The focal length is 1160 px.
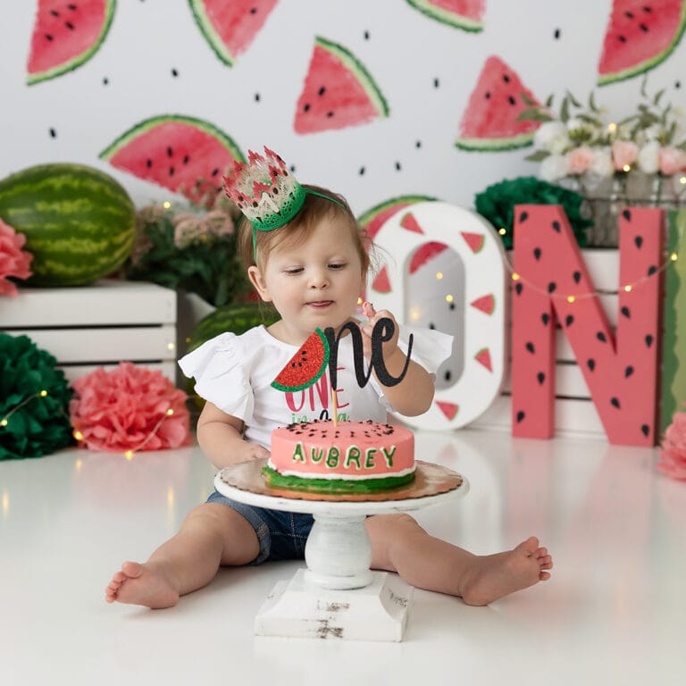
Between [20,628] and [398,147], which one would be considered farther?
[398,147]

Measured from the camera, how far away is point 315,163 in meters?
3.92

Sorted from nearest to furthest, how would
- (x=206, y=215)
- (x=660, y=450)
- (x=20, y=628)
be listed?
(x=20, y=628), (x=660, y=450), (x=206, y=215)

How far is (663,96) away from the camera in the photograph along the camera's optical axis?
3615 mm

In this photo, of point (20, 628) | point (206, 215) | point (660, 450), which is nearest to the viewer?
point (20, 628)

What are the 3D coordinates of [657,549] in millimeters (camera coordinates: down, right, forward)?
(415, 632, 2326)

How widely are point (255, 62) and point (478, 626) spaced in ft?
8.38

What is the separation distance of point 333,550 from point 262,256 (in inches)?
23.5

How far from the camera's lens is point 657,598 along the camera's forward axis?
2.03 metres

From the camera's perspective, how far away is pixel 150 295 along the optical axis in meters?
3.47

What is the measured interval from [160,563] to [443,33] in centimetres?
240

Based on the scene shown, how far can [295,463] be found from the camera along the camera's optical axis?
175cm

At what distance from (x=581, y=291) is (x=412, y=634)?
1764mm

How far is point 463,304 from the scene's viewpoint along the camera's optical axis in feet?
12.5

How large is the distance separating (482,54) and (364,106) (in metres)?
0.42

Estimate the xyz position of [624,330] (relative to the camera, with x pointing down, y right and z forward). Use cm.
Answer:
(-3, 81, 333)

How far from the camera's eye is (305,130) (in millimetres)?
3922

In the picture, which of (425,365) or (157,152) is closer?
(425,365)

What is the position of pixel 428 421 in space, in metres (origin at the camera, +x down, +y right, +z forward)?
(0.24, 0.26, 3.58)

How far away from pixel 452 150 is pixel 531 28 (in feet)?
1.51

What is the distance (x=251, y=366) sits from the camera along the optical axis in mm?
2229

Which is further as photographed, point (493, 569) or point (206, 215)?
point (206, 215)

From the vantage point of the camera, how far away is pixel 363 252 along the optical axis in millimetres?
2176
